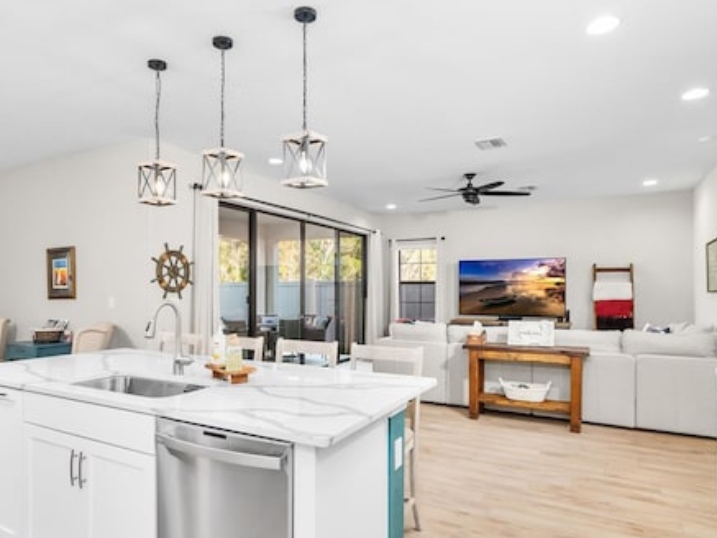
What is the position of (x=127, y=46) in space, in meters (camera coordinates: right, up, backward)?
(-1.34, 1.28, -2.86)

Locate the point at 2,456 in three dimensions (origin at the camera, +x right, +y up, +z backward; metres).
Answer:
(-1.66, -0.88, -2.14)

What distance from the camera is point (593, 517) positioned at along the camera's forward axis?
116 inches

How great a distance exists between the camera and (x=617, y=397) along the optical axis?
4.94m

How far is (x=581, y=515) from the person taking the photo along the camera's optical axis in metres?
2.96

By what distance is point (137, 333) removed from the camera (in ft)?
14.7

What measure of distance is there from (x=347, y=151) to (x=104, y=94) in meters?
2.36

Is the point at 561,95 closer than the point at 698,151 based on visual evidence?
Yes

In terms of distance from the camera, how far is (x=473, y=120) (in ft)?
14.4

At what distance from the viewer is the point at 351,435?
171 centimetres

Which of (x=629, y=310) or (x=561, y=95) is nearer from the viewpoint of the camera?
(x=561, y=95)

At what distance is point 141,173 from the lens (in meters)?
3.00

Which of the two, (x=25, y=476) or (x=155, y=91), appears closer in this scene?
(x=25, y=476)

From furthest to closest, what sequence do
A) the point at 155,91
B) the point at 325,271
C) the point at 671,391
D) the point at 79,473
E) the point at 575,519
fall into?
the point at 325,271
the point at 671,391
the point at 155,91
the point at 575,519
the point at 79,473

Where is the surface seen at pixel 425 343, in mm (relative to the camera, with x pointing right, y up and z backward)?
(729, -846, -5720)

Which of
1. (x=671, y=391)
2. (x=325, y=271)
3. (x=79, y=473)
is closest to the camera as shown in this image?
(x=79, y=473)

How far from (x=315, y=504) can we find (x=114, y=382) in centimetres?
146

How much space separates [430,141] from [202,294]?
2.62m

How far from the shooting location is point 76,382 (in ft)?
7.16

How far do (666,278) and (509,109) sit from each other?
4965mm

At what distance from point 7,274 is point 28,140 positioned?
1.91 metres

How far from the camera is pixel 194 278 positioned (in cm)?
473

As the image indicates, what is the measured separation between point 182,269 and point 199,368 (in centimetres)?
217
